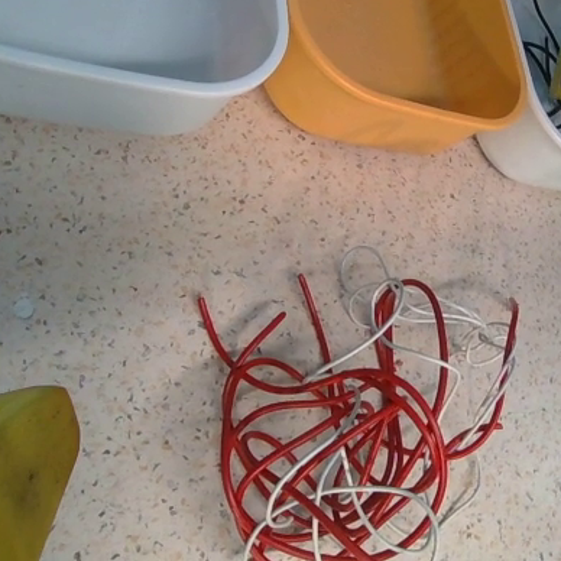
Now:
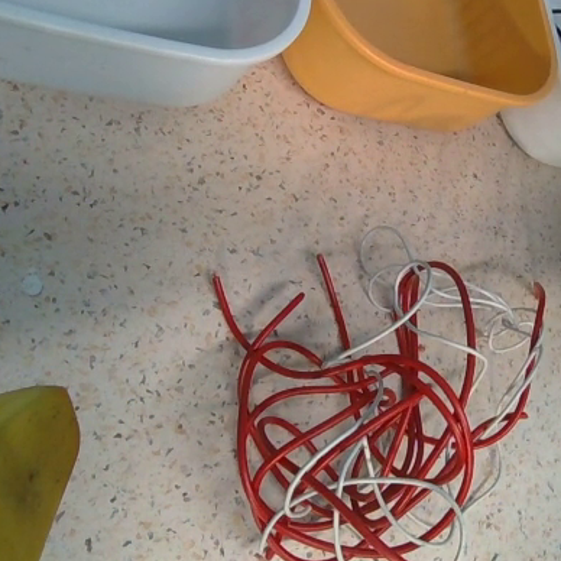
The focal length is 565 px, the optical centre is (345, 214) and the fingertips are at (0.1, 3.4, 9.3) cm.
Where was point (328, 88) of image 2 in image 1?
[308, 115]
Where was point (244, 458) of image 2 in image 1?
[227, 470]
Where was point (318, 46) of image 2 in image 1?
[297, 76]
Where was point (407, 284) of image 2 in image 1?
[384, 301]
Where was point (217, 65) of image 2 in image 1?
[199, 98]
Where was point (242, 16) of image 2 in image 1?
[224, 49]
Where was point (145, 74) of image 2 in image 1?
[130, 107]
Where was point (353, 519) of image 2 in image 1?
[334, 529]
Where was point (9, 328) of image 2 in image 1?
[1, 350]
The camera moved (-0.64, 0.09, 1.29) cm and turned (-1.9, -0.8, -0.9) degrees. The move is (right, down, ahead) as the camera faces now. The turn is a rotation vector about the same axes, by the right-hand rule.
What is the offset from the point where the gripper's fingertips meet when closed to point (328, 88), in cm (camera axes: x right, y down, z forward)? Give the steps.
In image 1: (308, 115)
Lens distortion: small
Without the rotation = (308, 115) rotated by (1.9, 0.8, 0.9) degrees = (317, 95)
Shift in x = 317 - 328 = -11 px
Pixels from centre = 317 - 345 = -28 px
Depth = (focal length * move right - pixels from centre * move ahead) / shift = (565 * (-0.64) - (-28) * 1.29) / (-11) = (-361.6 - (-36.12)) / (-11) = -325.48 / (-11) = 29.6 cm
Right of the camera = (x - centre x) * depth / focal length = (328 - 345) * 29.6 / 565 = -0.9 cm
Down from the camera = (y - centre y) * depth / focal length = (88 - 214) * 29.6 / 565 = -6.6 cm
From the fingertips = (right, down, depth) - fingertips = (-0.9, -6.6, 29.6) - (0.1, 3.4, 9.3) = (-1.0, -10.0, 20.3) cm
Would closing now pinch that exact spot? no
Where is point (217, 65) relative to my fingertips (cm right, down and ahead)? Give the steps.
In image 1: (199, 98)
Lens distortion: small, but the point shifts too little to triangulate reliably
Estimated depth ≈ 21.2 cm
Right of the camera = (x - centre x) * depth / focal length = (217 - 345) * 21.2 / 565 = -4.8 cm
Down from the camera = (y - centre y) * depth / focal length = (65 - 214) * 21.2 / 565 = -5.6 cm
From the fingertips = (right, down, depth) - fingertips = (-4.8, -5.6, 21.2) - (0.1, 3.4, 9.3) = (-4.9, -9.0, 11.9) cm
Would closing now pinch that exact spot? no
